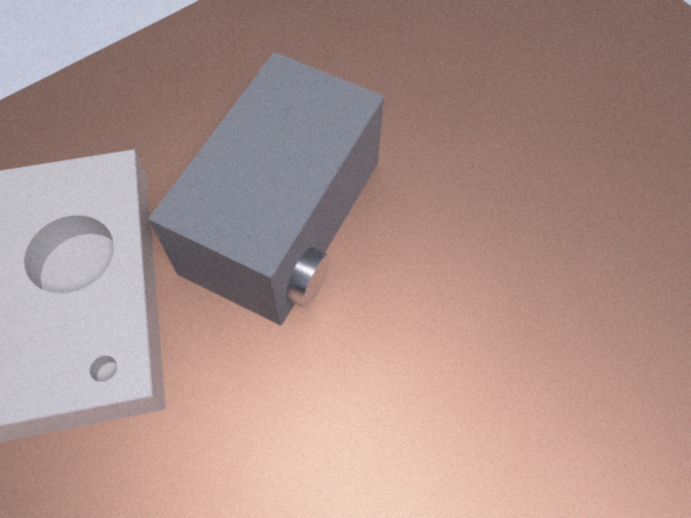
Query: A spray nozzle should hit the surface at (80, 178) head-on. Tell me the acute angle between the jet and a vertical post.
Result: around 0 degrees
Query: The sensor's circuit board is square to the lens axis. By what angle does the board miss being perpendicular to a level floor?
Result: around 63 degrees
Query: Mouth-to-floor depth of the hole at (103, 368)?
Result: around 0.8 centimeters
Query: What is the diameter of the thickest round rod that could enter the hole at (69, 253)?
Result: around 3.6 centimeters
